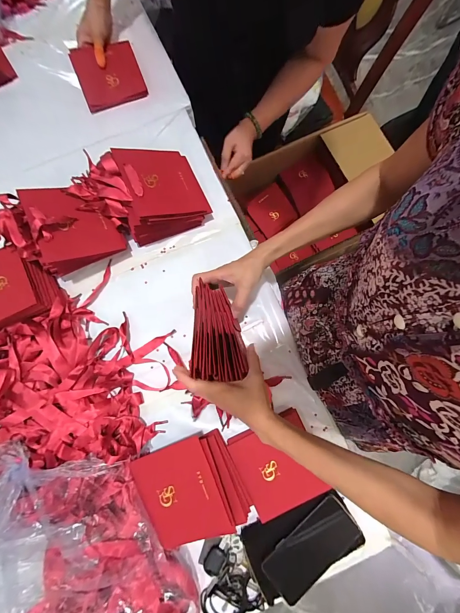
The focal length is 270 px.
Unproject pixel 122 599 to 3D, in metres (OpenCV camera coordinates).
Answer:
(-0.162, 0.442, 0.391)

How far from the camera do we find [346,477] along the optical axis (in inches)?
12.71

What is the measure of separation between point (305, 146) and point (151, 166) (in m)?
0.57

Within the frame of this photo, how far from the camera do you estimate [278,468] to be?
47.4 cm

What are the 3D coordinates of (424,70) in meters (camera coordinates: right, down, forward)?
(1.120, -1.354, 1.635)

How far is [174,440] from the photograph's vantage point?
507mm

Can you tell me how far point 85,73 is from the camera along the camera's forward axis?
66.6cm

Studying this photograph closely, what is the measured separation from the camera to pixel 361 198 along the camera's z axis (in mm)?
422

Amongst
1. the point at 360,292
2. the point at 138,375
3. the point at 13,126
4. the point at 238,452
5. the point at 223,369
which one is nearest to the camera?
the point at 360,292

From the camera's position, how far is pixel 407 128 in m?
1.00

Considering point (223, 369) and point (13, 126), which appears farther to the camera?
point (13, 126)

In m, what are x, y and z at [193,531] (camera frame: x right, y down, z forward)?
(-0.057, 0.351, 0.410)

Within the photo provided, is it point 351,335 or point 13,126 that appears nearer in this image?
point 351,335

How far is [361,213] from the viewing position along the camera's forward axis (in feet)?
1.41

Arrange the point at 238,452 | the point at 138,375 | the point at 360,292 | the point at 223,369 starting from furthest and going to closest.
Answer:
1. the point at 138,375
2. the point at 238,452
3. the point at 223,369
4. the point at 360,292

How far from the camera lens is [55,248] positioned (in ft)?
1.58

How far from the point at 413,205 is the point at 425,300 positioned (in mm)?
78

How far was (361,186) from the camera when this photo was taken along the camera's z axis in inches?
16.49

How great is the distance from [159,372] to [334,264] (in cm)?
39.3

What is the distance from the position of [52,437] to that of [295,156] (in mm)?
972

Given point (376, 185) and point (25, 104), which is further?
point (25, 104)

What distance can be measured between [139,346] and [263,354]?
247 millimetres

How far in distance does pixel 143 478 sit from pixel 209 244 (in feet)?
1.50
